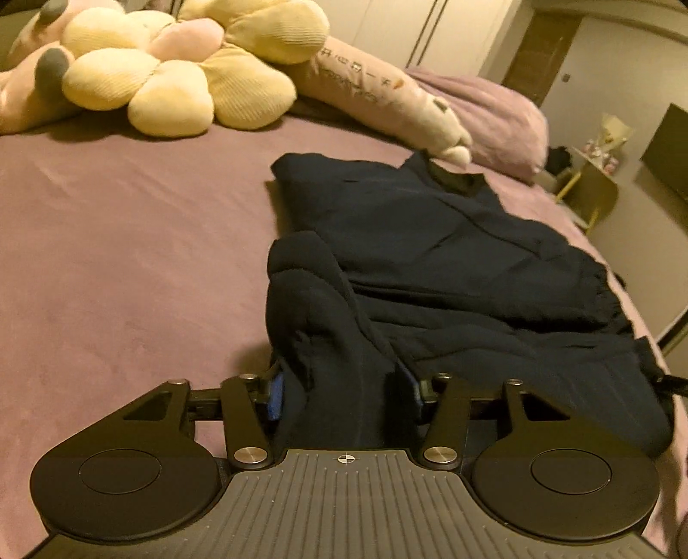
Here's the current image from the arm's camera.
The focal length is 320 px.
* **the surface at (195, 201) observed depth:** 0.297 m
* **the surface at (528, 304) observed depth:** 0.285 m
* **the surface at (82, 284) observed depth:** 0.182 m
